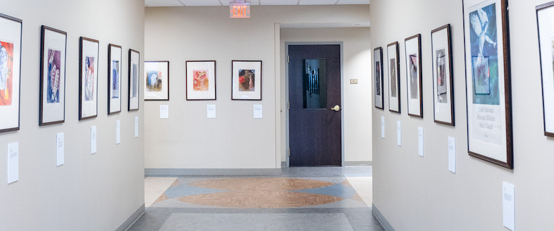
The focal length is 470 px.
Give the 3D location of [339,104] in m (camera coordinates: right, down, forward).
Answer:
(1.14, -0.21, 8.84)

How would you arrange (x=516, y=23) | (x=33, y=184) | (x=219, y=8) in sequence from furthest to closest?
(x=219, y=8), (x=33, y=184), (x=516, y=23)

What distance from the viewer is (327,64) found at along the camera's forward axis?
348 inches

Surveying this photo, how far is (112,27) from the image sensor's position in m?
4.19

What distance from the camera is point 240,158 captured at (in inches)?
308

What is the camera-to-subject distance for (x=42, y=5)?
9.55ft

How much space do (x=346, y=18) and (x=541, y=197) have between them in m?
5.94

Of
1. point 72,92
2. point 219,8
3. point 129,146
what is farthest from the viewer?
point 219,8

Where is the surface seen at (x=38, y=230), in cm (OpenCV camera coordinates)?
(-153, 73, 295)

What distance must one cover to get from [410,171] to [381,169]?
1.03m

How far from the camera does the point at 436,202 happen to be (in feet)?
11.2

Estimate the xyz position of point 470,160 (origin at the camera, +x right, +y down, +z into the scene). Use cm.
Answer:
(112, 26, 284)

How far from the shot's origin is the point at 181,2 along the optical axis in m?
7.20

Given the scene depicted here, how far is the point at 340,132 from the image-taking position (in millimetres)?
8867

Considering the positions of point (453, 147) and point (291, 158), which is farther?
point (291, 158)

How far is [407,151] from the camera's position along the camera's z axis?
412 cm

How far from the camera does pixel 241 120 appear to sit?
306 inches

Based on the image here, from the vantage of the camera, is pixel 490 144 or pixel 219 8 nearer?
pixel 490 144

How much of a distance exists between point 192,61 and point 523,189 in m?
6.10

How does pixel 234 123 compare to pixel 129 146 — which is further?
pixel 234 123

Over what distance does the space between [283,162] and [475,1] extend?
6463mm

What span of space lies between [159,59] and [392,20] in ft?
14.4

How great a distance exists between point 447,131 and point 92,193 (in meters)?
2.78
